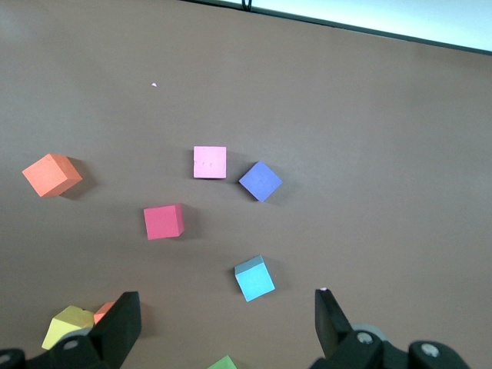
open gripper how much for the blue block at (x=260, y=181)? Report lengths in mm. Format: JSON
Answer: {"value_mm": 62}
Checking: how far is the pink block at (x=164, y=223) from my camera right now? Report lengths in mm. Format: JSON
Answer: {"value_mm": 560}
Estimate depth: the cube at (x=51, y=174). Report lengths in mm. Format: JSON
Answer: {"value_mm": 555}
